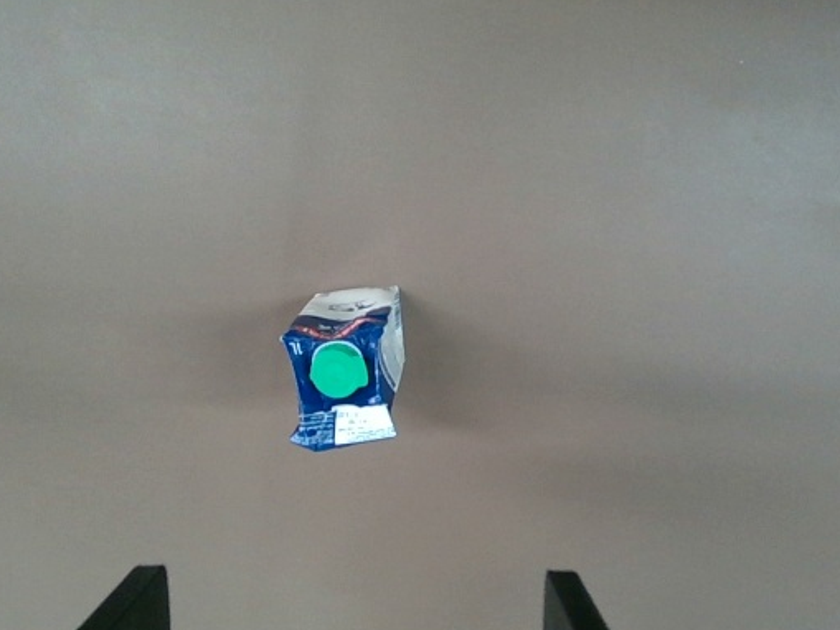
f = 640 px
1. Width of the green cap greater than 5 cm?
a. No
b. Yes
a. No
